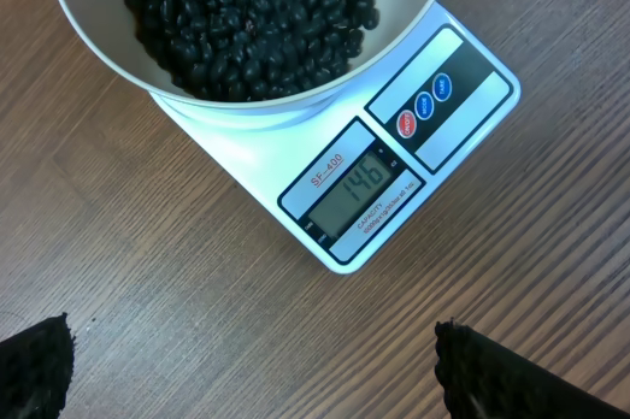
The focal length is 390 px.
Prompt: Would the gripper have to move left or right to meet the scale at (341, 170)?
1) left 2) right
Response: 2

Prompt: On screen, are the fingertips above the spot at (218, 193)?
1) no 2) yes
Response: 1

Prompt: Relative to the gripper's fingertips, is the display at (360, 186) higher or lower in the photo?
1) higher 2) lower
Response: 1

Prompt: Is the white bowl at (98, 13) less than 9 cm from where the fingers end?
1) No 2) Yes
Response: 1

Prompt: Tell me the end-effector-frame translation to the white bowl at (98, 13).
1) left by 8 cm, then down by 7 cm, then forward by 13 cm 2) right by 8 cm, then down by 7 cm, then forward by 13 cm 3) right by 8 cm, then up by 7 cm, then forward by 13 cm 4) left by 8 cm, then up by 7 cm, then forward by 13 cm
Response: 4

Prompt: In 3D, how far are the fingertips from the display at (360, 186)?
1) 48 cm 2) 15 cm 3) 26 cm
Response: 2

